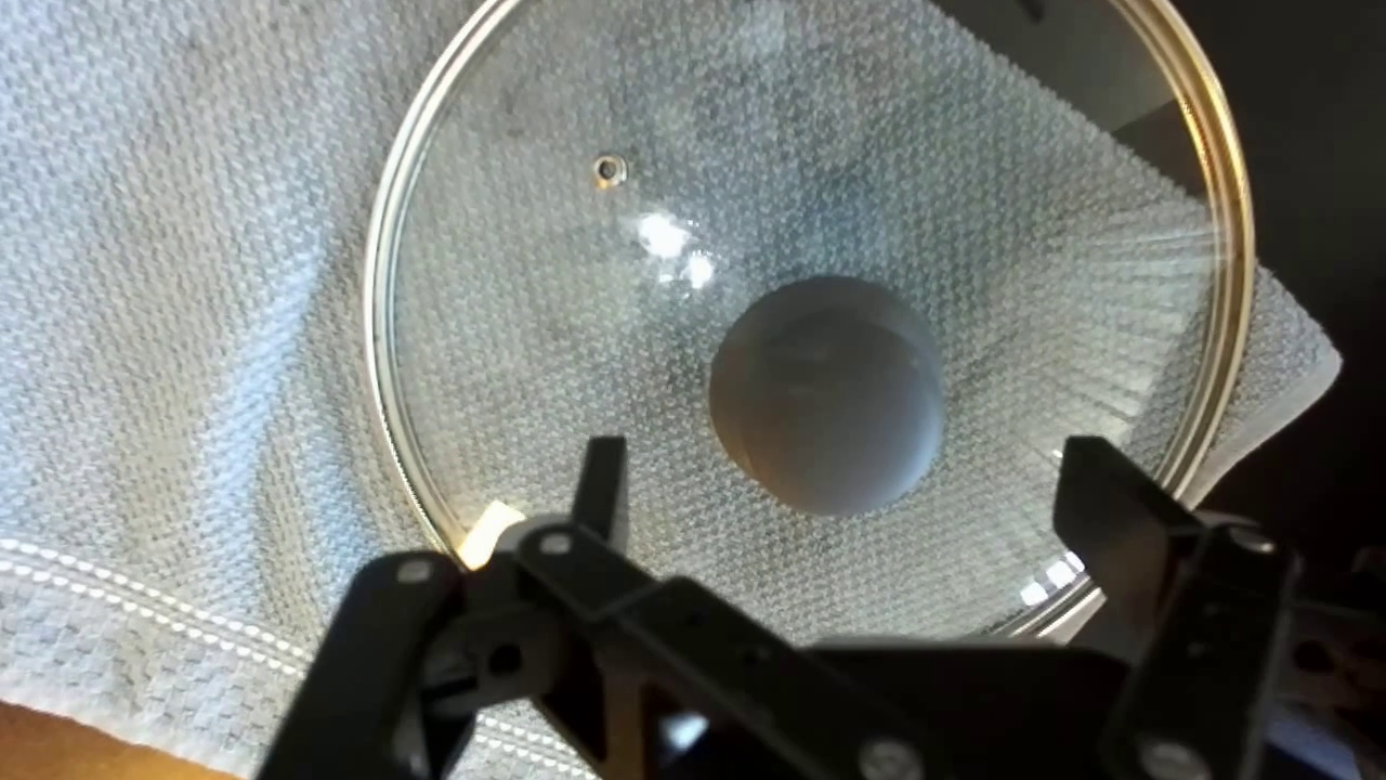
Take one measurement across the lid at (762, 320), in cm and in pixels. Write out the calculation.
Physical size ≈ 26.9 cm
Edges: (366, 320), (1245, 320)
Apparent size = 1245 - 366 = 879 px
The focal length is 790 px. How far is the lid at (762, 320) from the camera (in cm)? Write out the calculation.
Depth = focal length × physical size / apparent size = 790 × 26.9 / 879 = 24.2 cm
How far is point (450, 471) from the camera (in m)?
0.260
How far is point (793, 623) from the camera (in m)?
0.285
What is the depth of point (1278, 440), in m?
0.263
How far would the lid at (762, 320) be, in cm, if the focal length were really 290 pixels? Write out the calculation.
Depth = focal length × physical size / apparent size = 290 × 26.9 / 879 = 8.9 cm
